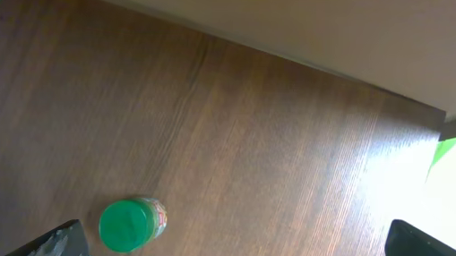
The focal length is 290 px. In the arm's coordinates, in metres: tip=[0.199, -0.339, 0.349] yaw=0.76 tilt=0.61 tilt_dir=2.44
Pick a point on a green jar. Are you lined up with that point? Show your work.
Green jar: pixel (134, 217)
Where the gripper would land if it went straight down: (256, 191)
Offset right in the image ~ -0.156 m
Offset up in the image ~ -0.032 m
Image right, in the arm's axes = (cos(yaw), sin(yaw)) = (cos(0.76), sin(0.76)) = (0.725, 0.689)
Image up, in the arm's axes = (-sin(yaw), cos(yaw)) = (-0.689, 0.725)
Move = offset right * image right + offset up * image up = -0.156 * (0.725, 0.689) + (-0.032) * (-0.689, 0.725) = (-0.091, -0.131) m
New position = tip + move = (0.199, -0.339) + (-0.091, -0.131) = (0.108, -0.470) m
Length of the move = sqrt((-0.091)**2 + (-0.131)**2) = 0.160 m
Lined up (within 0.02 m)? 0.160 >= 0.02, so no
